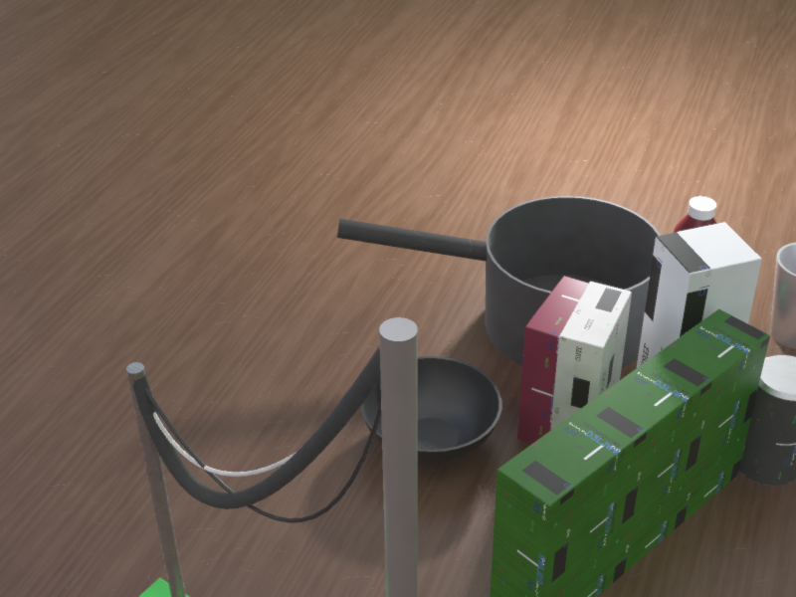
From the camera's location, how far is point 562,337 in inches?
42.64

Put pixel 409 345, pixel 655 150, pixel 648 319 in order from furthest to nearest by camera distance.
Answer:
pixel 655 150
pixel 648 319
pixel 409 345

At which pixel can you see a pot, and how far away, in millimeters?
(541, 259), 1439 millimeters

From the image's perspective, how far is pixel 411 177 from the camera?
1.65 meters

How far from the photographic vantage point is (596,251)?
4.672ft

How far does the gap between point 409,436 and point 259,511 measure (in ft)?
0.67

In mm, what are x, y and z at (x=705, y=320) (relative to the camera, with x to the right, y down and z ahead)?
(287, 21, 1092)

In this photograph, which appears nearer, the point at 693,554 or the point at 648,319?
the point at 693,554

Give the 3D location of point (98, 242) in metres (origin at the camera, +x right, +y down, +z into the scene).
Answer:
(-0.392, -0.073, 1.531)

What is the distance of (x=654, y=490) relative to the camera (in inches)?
41.11

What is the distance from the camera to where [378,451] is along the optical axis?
1.22 metres

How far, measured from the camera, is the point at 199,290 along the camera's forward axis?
1.45 meters

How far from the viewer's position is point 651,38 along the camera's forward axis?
79.24 inches

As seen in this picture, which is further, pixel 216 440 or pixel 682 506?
pixel 216 440

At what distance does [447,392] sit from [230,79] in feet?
2.81

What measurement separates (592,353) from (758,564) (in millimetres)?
253

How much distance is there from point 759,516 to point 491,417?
280 millimetres

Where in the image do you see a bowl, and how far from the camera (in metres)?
(447, 409), 1.255 metres

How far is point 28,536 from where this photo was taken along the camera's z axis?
3.701ft
